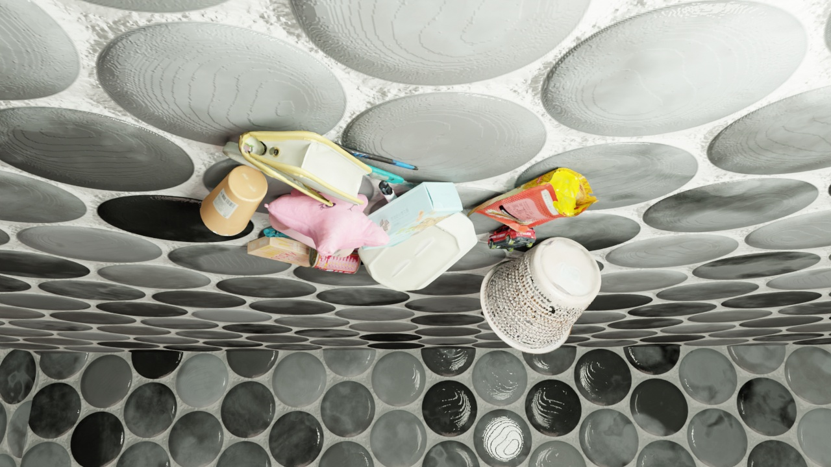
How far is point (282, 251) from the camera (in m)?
1.253
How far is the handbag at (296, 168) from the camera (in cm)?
80.4
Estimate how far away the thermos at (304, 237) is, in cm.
105.8
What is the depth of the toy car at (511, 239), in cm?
114.5
